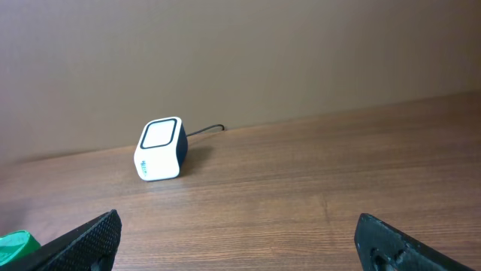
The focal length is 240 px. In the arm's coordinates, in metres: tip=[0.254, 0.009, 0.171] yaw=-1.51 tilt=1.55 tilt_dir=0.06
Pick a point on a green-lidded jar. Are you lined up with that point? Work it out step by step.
Green-lidded jar: at (19, 244)
Going straight down, the gripper lands: below the picture
Offset right in the picture ≈ -0.285 m
Offset up in the picture ≈ 0.129 m
Picture right, in the arm's axes = (cos(yaw), sin(yaw)) = (cos(-1.51), sin(-1.51)) = (0.061, -0.998)
Picture up, in the arm's axes = (-sin(yaw), cos(yaw)) = (0.998, 0.061)
Move = offset right × picture right + offset up × picture up = -0.285 × (0.061, -0.998) + 0.129 × (0.998, 0.061) = (0.111, 0.292) m
Target = tip + move = (0.254, 0.009) + (0.111, 0.292) = (0.365, 0.301) m
Distance to move = √(0.111² + 0.292²) = 0.312 m
Lined up (within 0.02 m)? 0.312 ≥ 0.02, so no
